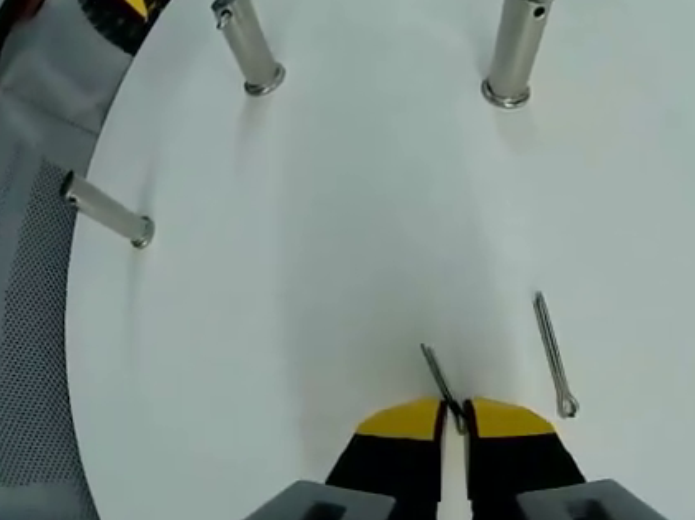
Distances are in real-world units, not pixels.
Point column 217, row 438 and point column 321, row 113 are 17.0 centimeters apart.
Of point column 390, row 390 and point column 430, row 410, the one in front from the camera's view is point column 430, row 410.
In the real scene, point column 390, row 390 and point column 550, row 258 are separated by 8.6 centimeters, point to point.
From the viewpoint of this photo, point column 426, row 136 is 15.9 centimeters away.
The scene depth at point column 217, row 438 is 14.0 centimeters.
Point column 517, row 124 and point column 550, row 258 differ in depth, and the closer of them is point column 550, row 258.
